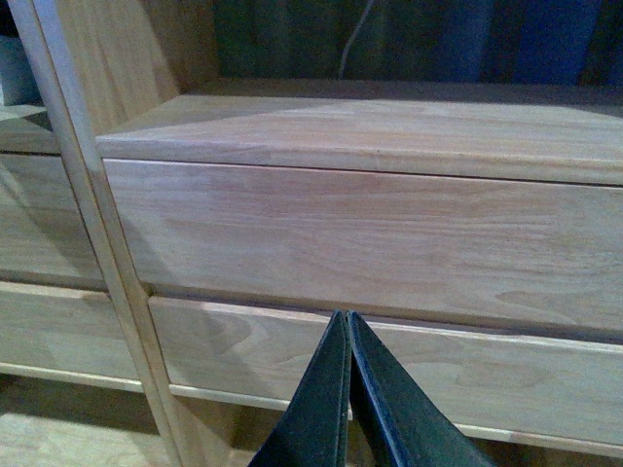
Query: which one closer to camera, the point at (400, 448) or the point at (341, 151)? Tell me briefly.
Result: The point at (400, 448).
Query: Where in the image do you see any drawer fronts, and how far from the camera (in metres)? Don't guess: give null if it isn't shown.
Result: (389, 234), 0.326m
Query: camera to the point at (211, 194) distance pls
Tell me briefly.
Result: Somewhere near 0.332m.
